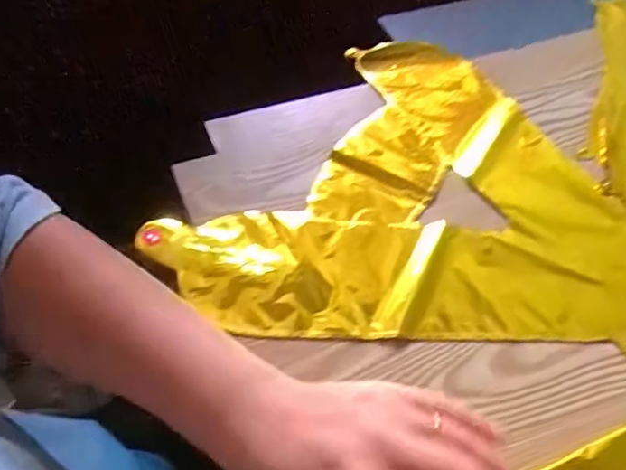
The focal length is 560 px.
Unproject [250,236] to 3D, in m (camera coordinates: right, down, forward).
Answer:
(-0.049, 0.001, 0.443)

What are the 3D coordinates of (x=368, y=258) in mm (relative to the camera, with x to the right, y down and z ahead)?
(43, 19, 443)

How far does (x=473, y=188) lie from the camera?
19.43 inches

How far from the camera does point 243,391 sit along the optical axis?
0.28 m

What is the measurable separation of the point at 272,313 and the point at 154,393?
122 millimetres

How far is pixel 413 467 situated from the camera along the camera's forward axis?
0.24 m

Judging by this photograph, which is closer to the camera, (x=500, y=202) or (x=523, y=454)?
(x=523, y=454)

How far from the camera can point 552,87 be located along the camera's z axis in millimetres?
588

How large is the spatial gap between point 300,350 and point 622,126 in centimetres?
40.4

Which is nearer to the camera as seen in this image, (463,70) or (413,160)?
(413,160)

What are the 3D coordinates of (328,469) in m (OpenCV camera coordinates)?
(0.006, 0.100, 0.239)

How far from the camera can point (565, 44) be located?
2.015 ft

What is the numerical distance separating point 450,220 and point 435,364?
0.13m

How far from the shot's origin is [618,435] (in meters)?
0.38

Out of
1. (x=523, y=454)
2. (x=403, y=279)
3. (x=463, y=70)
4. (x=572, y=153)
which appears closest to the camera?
(x=523, y=454)

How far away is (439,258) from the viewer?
0.45m

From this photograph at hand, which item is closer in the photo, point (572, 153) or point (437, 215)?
point (437, 215)

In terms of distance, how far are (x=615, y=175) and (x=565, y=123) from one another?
74 mm

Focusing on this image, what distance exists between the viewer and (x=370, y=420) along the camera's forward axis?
10.06 inches

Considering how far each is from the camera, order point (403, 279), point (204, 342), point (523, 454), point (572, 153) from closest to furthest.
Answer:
1. point (204, 342)
2. point (523, 454)
3. point (403, 279)
4. point (572, 153)

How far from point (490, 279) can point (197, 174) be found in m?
0.26

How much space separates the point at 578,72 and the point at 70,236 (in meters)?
0.53

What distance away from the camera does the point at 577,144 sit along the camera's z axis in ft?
1.80
